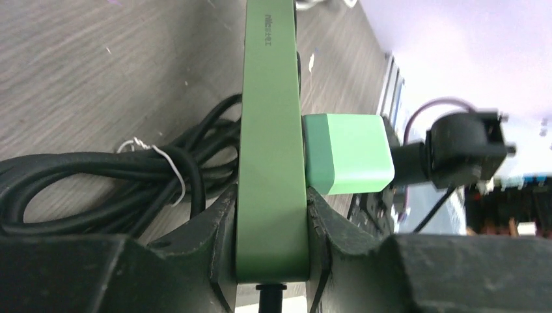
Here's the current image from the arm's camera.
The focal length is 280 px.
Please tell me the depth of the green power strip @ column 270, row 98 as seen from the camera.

about 5.3 inches

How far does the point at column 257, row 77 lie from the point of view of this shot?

about 5.5 inches

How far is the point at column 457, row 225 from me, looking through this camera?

about 29.5 inches

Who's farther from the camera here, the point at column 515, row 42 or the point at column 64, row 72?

the point at column 515, row 42

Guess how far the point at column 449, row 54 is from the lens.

about 22.5 inches

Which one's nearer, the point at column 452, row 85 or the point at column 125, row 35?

the point at column 125, row 35

